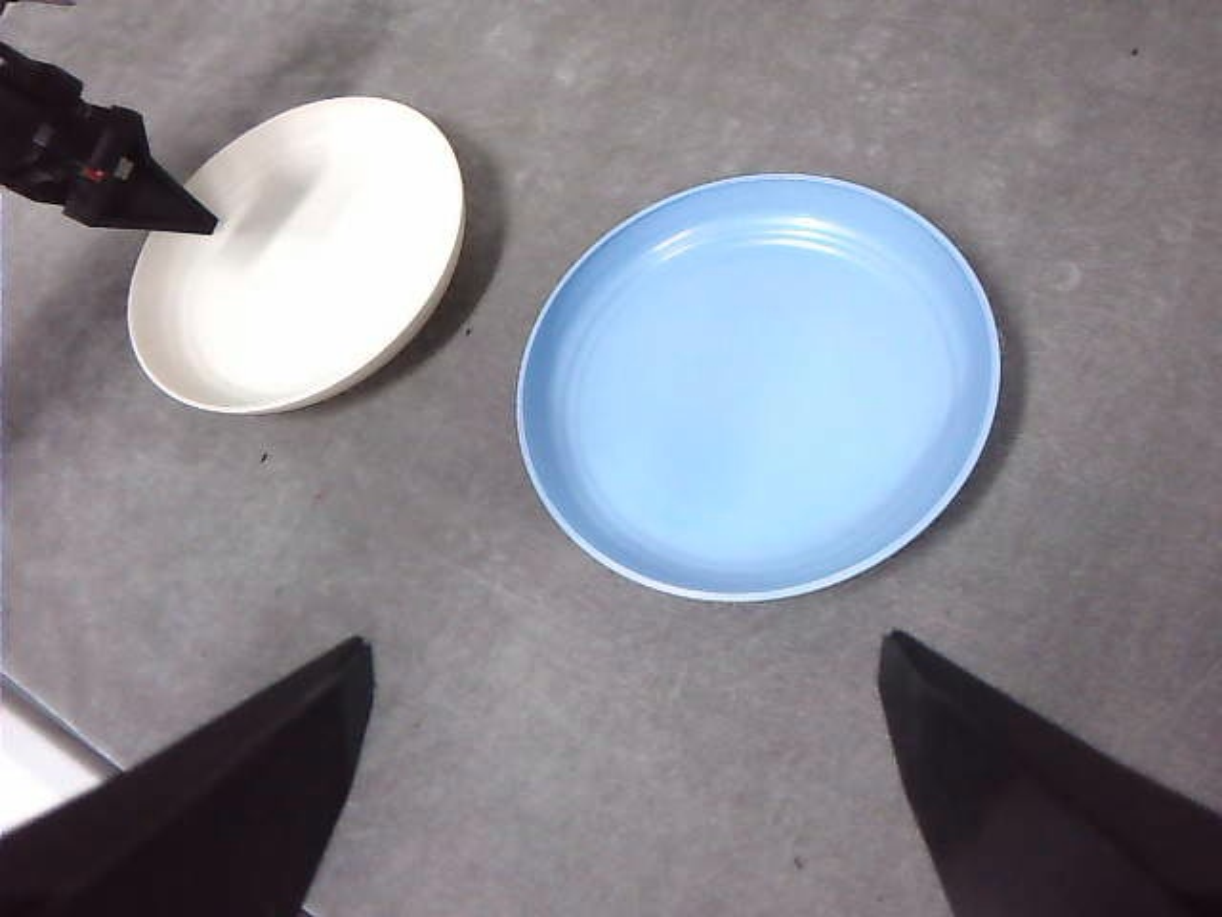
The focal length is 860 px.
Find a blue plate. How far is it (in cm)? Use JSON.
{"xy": [758, 384], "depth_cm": 37.9}
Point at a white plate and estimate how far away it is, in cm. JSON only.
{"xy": [298, 247], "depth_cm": 48.9}
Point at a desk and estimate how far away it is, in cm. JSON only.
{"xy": [571, 767], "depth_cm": 33.8}
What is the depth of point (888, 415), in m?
0.357
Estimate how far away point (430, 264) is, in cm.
45.0
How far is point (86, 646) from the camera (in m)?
0.423
